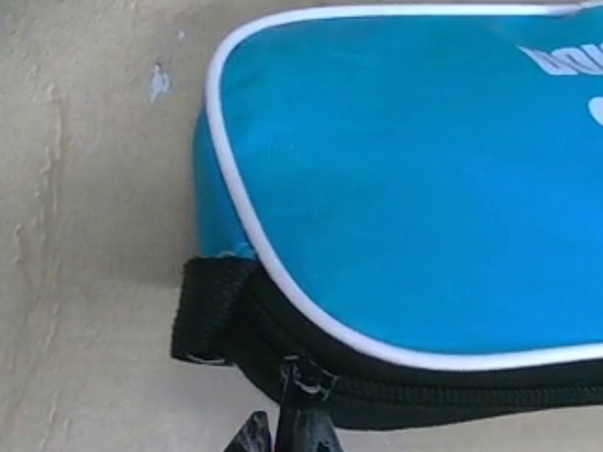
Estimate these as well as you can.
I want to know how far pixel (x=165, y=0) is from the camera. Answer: 19.6 cm.
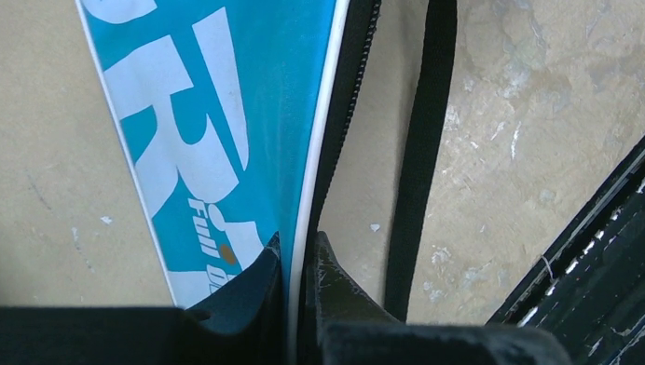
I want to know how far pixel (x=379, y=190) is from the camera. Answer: 24.6 cm.
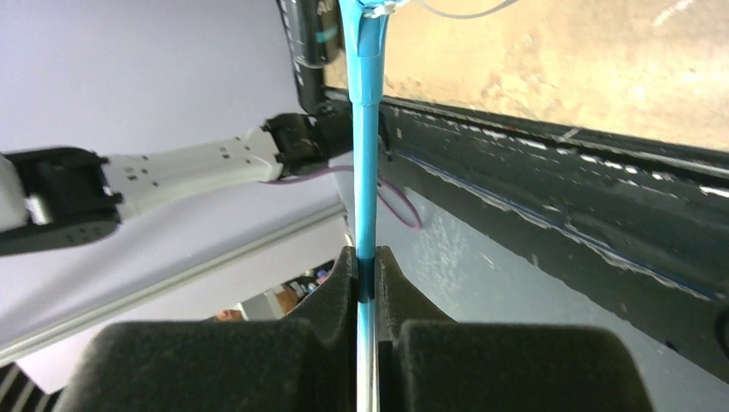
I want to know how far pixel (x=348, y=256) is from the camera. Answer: 12.5 cm.
